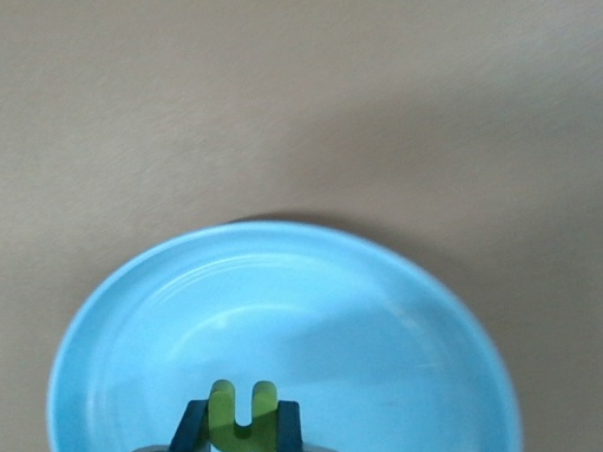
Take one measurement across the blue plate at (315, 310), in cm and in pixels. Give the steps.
Actual size ~ 17.7 cm
Edges: (68, 331), (512, 391)
Size in pixels = sqrt((512 - 68)**2 + (391 - 331)**2) = 448 px
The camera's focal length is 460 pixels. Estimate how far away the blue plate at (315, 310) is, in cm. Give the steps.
Distance from the camera = focal length * actual size / size in pixels = 460 * 17.7 / 448 = 18.2 cm
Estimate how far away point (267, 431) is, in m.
0.147
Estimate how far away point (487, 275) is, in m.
0.192
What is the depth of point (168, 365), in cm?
21.4
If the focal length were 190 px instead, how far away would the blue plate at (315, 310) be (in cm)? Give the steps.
Distance from the camera = focal length * actual size / size in pixels = 190 * 17.7 / 448 = 7.5 cm
